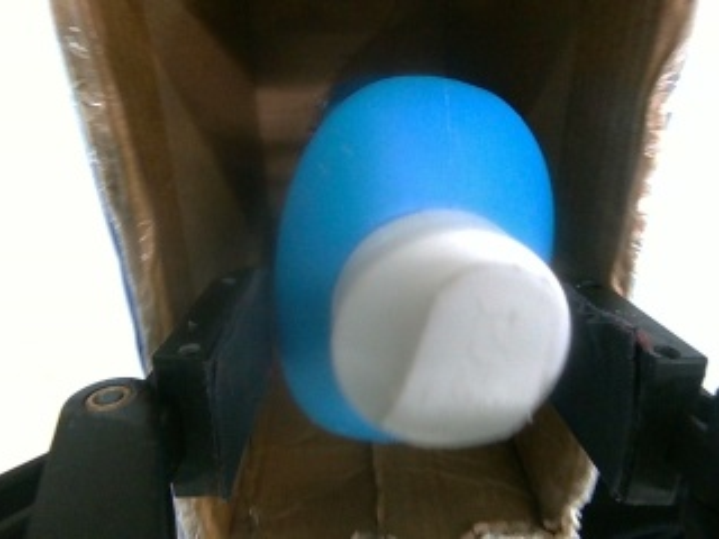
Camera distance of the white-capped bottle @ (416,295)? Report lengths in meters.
Around 0.064m
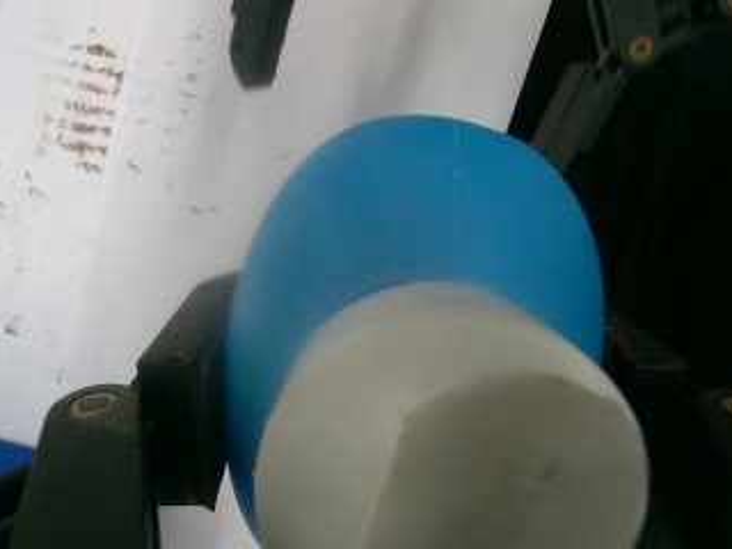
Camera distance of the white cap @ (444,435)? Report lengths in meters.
Around 0.050m
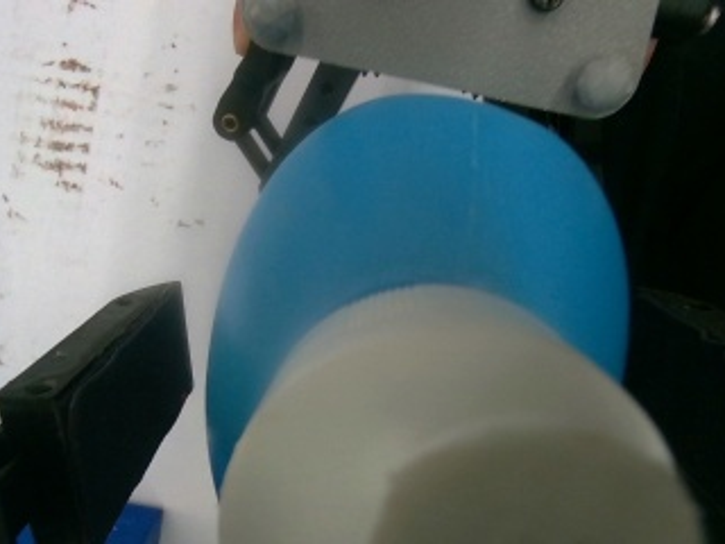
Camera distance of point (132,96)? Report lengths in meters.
Around 0.274m
